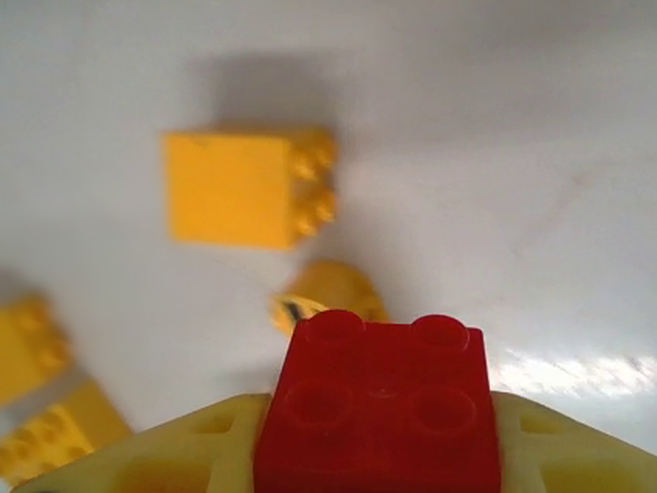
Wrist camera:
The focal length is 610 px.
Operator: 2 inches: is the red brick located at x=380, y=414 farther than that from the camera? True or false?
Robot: true
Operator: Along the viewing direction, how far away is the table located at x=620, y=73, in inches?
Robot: 6.3
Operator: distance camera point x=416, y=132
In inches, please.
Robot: 7.1
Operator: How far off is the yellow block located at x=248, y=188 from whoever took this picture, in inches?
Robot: 6.6
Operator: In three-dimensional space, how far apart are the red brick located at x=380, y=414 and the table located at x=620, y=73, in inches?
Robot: 5.0
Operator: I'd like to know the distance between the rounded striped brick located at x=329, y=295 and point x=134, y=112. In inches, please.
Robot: 3.6
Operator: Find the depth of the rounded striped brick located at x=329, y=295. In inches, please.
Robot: 7.1
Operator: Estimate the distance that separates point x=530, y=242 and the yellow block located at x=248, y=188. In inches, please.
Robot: 3.3
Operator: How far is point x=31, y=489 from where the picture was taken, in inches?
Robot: 2.7
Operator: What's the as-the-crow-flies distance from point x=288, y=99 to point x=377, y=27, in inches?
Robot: 1.4
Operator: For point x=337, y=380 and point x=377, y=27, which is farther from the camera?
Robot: point x=377, y=27
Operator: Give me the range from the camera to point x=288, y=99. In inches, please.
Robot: 7.5
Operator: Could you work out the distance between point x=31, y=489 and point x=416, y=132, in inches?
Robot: 5.5
